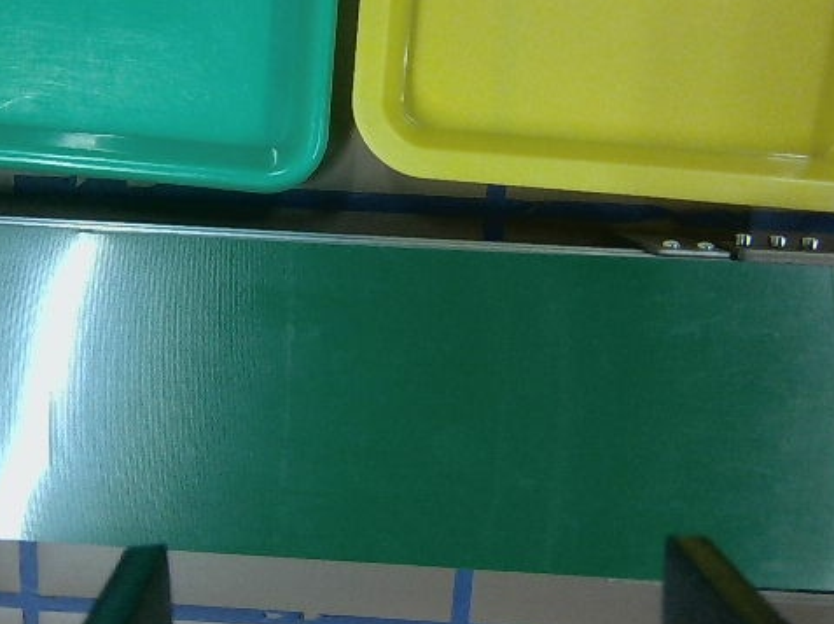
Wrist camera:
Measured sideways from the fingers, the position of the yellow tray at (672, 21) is 14.2cm right.
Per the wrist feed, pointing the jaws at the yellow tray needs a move up.
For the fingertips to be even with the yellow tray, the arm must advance 25.1cm.
